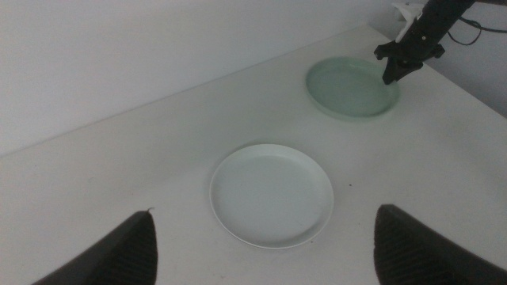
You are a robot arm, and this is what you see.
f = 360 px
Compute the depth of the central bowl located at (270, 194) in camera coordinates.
That's 56.0 cm.

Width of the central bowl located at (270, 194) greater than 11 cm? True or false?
true

